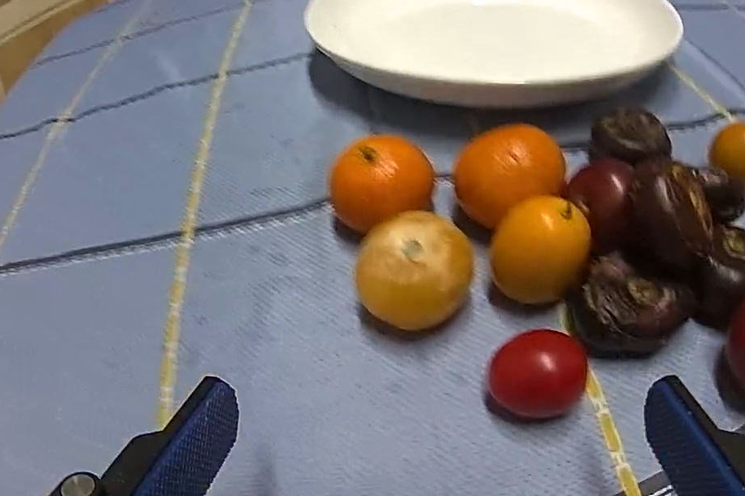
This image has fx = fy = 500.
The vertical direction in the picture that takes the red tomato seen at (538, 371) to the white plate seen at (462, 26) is up.
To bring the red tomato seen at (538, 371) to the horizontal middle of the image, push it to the left.
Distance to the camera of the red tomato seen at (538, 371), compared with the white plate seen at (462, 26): closer.
